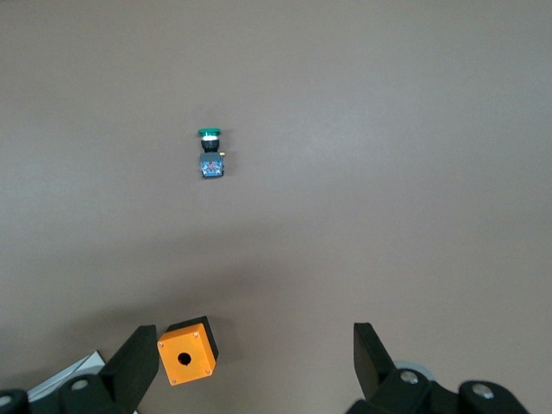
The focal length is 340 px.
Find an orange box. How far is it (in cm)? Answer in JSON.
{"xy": [188, 351], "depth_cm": 53.4}
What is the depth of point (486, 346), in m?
0.59
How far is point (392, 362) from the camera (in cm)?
11.6
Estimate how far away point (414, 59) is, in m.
0.55
